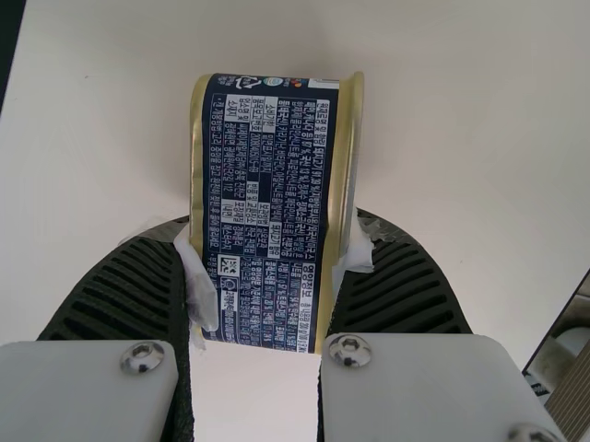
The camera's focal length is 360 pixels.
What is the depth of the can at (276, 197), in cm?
10.2
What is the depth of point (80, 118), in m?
0.162
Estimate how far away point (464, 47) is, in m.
0.153
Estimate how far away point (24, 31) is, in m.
0.150
